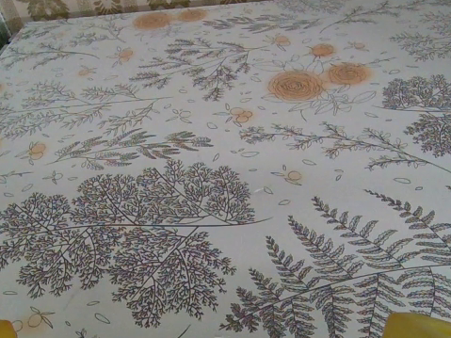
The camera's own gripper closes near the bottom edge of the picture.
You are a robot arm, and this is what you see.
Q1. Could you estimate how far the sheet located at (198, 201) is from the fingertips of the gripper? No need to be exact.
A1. 5in.

